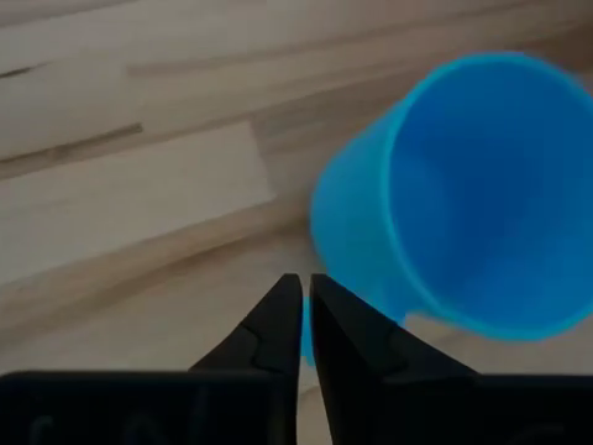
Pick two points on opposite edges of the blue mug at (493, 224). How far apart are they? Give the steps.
True span ≈ 8.7 cm
Edge pixels: (393, 107), (577, 322)
Span in pixels = √((577 − 393)² + (322 − 107)²) = 283 px
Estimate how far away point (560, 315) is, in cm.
12.4
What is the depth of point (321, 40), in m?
0.215
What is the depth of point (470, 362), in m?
0.219
